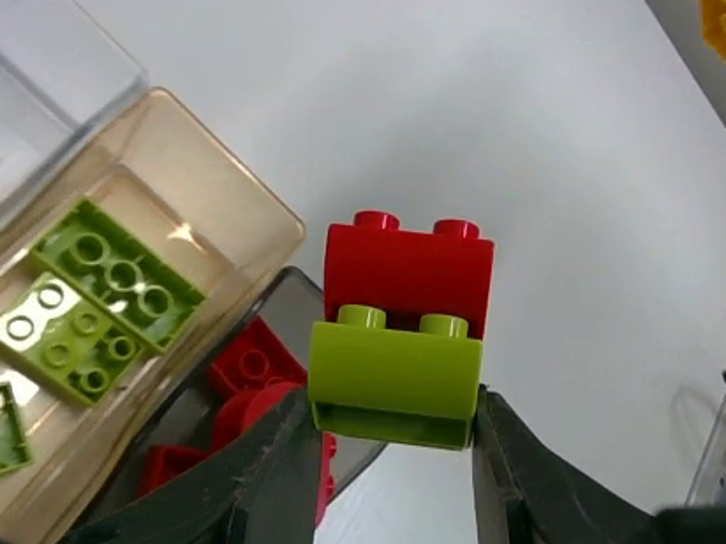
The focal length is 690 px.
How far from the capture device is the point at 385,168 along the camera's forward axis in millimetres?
403

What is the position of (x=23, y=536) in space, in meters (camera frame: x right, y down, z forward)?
(-0.124, 0.097, 0.258)

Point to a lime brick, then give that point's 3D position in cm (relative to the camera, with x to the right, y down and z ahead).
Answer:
[393, 375], at (0.6, 1.9, 12.6)

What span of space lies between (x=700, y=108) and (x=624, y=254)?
0.209m

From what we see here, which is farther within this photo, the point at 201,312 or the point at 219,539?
the point at 201,312

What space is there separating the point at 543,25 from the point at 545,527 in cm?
50.4

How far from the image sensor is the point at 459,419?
0.125 m

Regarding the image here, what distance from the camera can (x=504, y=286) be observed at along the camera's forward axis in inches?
16.92

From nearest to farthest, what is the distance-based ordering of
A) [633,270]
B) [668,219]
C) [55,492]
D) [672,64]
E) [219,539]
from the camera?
1. [219,539]
2. [55,492]
3. [633,270]
4. [668,219]
5. [672,64]

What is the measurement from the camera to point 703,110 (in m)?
0.612

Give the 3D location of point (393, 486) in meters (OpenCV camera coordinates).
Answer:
(0.016, 0.112, 0.354)

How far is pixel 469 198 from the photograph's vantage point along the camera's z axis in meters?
0.432

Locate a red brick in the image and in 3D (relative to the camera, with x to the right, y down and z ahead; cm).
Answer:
(407, 272), at (0.9, 0.0, 13.2)

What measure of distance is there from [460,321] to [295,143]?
0.862ft

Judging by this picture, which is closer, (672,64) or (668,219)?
(668,219)

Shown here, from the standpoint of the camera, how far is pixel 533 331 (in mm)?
432

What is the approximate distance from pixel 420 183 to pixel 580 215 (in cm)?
14.1

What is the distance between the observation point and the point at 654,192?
0.540 metres

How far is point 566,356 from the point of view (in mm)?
443
